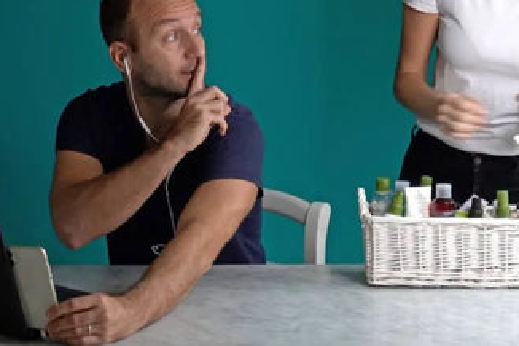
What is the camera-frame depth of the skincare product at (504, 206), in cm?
204.1
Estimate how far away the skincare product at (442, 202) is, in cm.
206.1
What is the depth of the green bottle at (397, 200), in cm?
207.0
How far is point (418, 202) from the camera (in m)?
2.061
